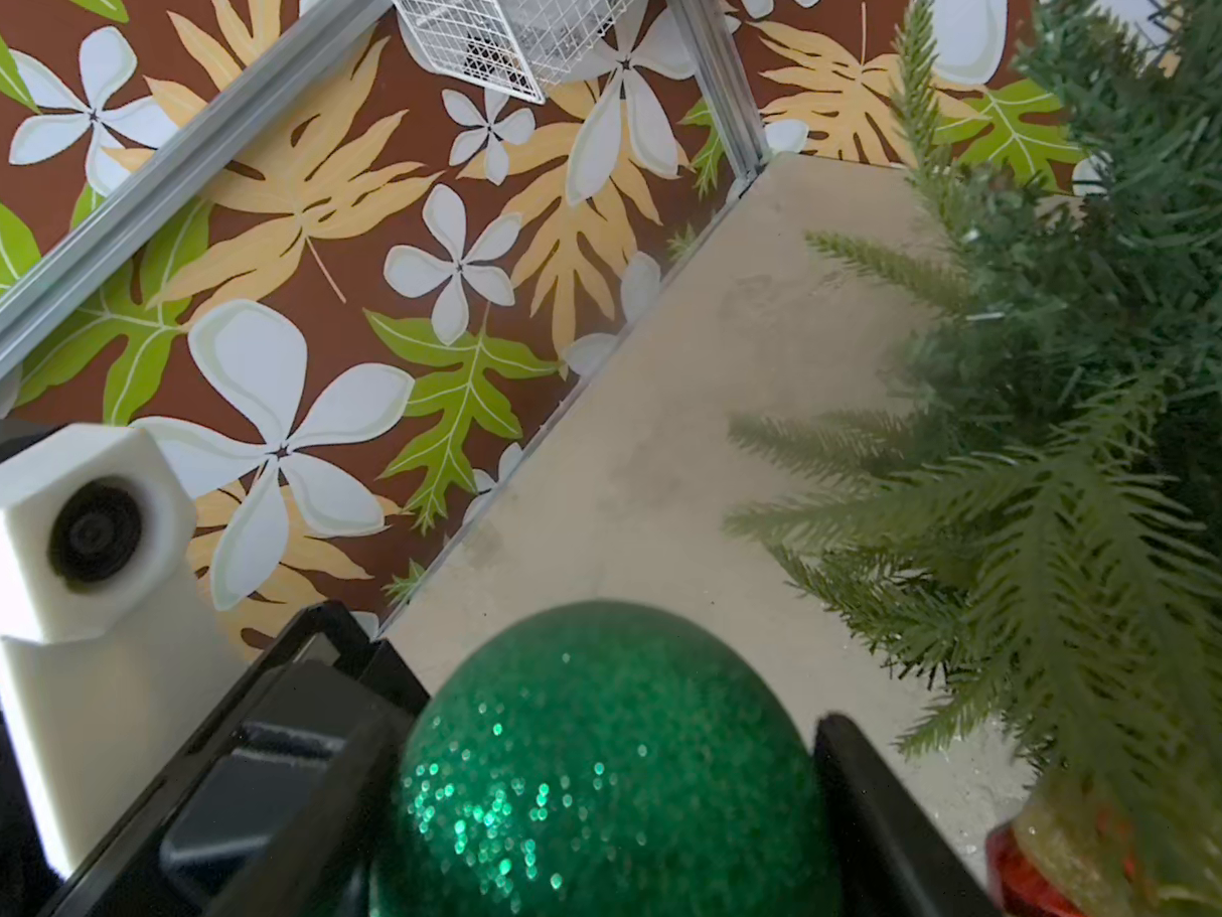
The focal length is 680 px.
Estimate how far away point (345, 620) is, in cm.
19.8
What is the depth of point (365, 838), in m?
0.073
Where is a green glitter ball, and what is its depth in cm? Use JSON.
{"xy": [609, 820], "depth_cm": 6.9}
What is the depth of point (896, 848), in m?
0.064
